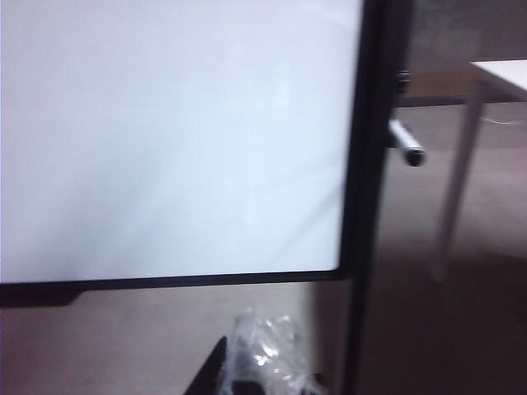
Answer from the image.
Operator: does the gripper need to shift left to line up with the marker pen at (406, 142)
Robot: no
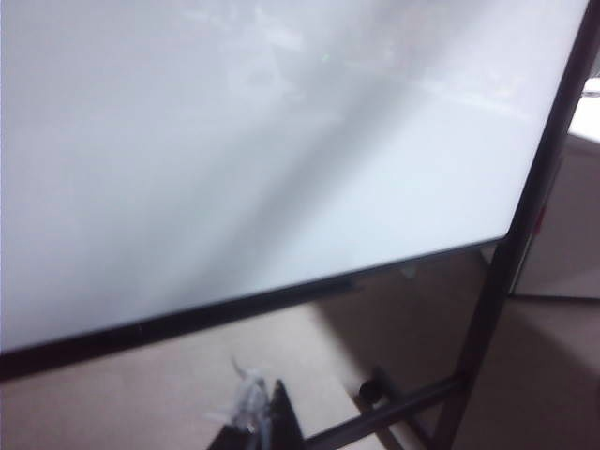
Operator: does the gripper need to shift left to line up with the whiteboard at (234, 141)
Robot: yes
